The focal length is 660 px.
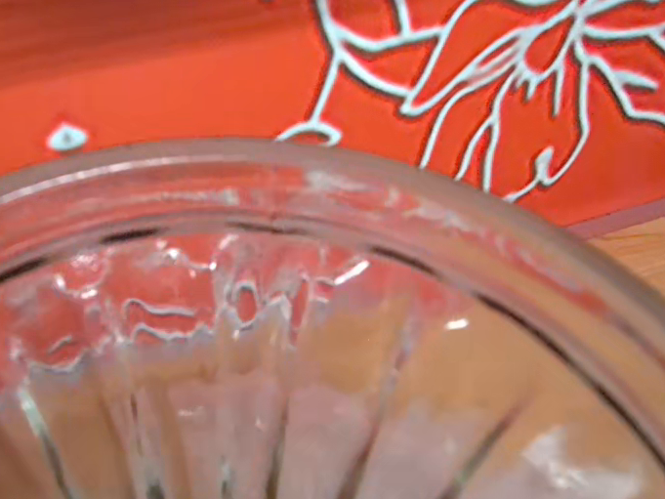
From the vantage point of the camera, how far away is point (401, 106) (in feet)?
1.404

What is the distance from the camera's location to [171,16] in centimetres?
33.1

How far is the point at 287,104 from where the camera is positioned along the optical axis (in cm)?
38.9

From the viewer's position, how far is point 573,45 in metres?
0.471

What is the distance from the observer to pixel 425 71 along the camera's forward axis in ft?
1.391

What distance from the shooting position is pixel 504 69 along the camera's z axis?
17.83 inches

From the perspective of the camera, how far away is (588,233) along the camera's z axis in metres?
0.523

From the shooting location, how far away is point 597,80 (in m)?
0.497

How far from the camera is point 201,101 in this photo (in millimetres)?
361
